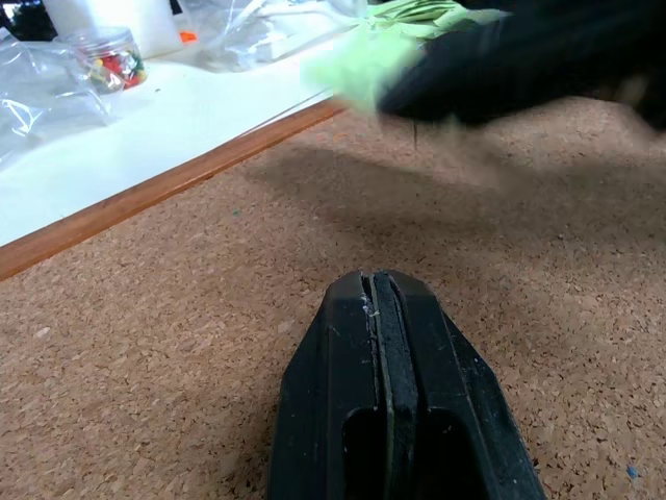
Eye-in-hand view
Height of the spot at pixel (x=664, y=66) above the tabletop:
2 in
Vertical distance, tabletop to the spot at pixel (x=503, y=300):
0 in
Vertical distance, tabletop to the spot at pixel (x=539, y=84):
2 in
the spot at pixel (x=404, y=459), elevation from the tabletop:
1 in
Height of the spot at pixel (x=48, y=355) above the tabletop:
0 in
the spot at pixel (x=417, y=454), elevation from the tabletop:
1 in
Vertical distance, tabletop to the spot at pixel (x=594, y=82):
2 in
